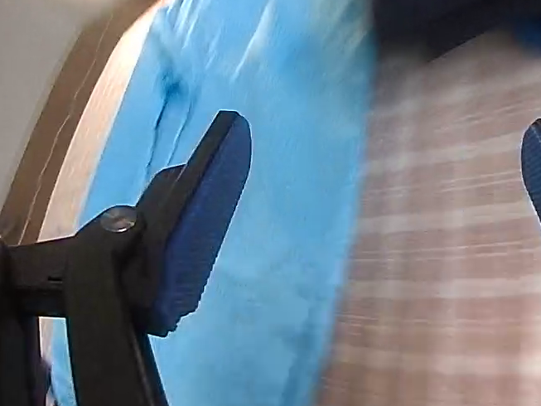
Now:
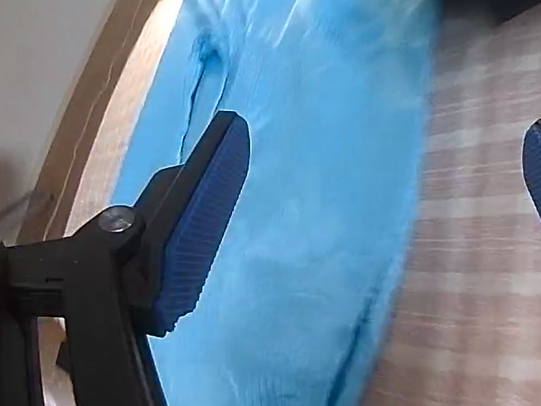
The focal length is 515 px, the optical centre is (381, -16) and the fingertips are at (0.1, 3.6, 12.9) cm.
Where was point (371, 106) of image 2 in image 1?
[317, 134]
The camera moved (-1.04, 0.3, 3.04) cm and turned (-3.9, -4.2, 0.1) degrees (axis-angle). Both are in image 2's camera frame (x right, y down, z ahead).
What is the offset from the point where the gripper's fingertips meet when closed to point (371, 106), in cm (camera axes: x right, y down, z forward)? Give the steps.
Same point in image 1: (317, 134)
Lens distortion: too large to triangulate
Estimated depth ≈ 30.2 cm
Right of the camera = (x - centre x) × depth / focal length = (371 - 381) × 30.2 / 515 = -0.6 cm
Down from the camera = (y - centre y) × depth / focal length = (106 - (-16)) × 30.2 / 515 = 7.2 cm
From the fingertips = (right, down, depth) - fingertips = (-0.6, 7.2, 30.2) - (0.1, 3.6, 12.9) = (-0.7, 3.6, 17.3) cm
Is that point where the fingertips would close? no
